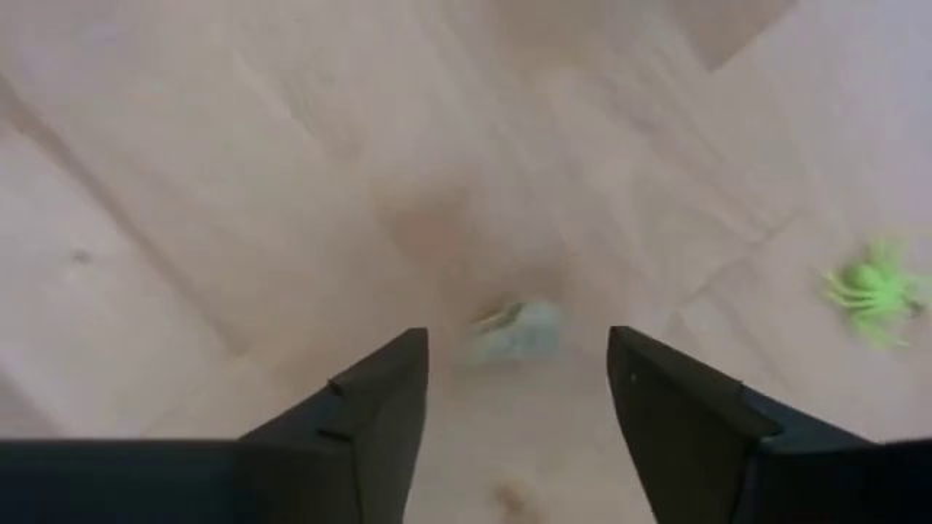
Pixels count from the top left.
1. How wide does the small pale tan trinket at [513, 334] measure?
0.015 meters
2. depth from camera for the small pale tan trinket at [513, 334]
0.130 meters
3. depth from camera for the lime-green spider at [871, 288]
0.140 meters
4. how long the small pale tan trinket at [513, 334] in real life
0.025 meters
